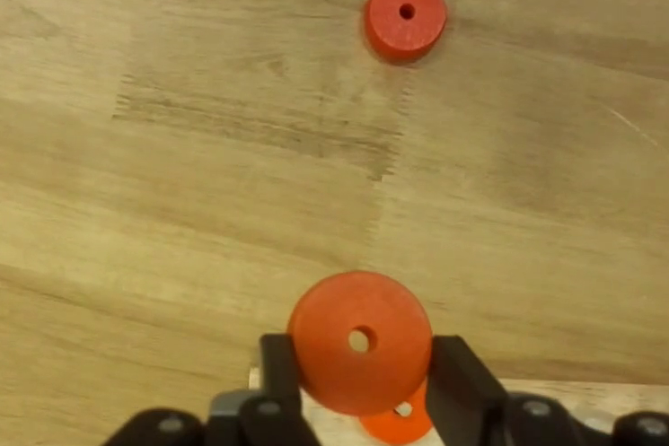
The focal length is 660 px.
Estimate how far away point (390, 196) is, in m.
0.31
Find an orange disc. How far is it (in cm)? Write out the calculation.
Position in the image: (360, 380)
Edges: (344, 273), (380, 412)
Apparent span = √((380 - 344)² + (412 - 273)²) = 144 px
Actual span ≈ 3.6 cm
Depth = focal length × actual span / apparent span = 660 × 3.6 / 144 = 16.5 cm
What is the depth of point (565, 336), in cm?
31.6
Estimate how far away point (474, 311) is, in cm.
31.5
